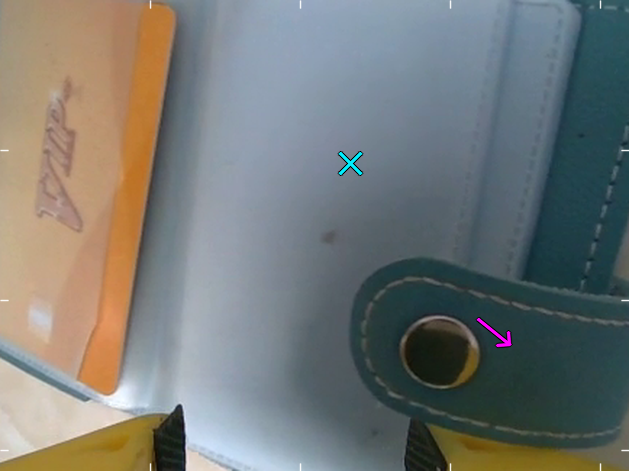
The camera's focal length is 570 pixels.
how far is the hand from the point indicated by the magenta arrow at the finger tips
3.9 centimeters.
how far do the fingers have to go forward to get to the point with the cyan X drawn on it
2.6 centimeters.
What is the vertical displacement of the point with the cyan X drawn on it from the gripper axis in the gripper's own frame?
Up 3.9 centimeters.
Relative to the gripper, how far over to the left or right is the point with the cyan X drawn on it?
Right 1.0 centimeters.
